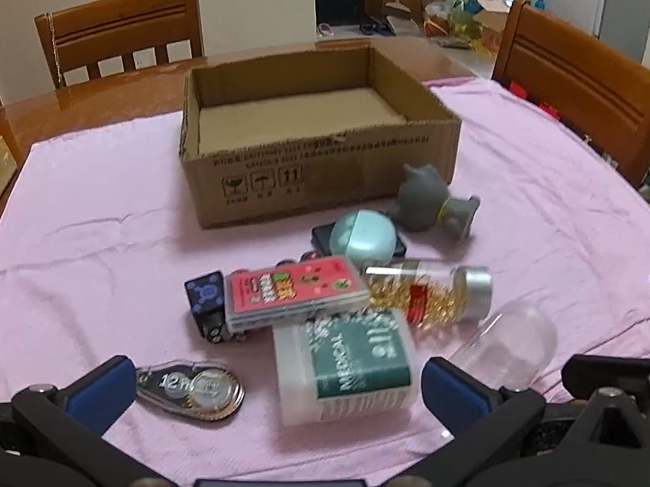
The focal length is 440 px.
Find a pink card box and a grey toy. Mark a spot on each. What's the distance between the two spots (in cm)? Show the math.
Pink card box: pixel (294, 294), depth ≈ 26.9 cm
Grey toy: pixel (431, 199), depth ≈ 34.9 cm
Offset in the image plane ≈ 13.7 cm
Depth offset = 34.9 - 26.9 = 8.0 cm
Straight-line distance = √(offset in the image plane² + depth offset²) = √(13.7² + 8.0²) = 15.9 cm
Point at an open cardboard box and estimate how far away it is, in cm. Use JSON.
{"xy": [320, 166], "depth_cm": 36.9}
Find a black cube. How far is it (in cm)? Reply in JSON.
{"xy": [205, 302], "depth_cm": 29.9}
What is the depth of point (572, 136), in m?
0.480
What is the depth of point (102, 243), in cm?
39.2
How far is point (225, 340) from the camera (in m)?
0.300
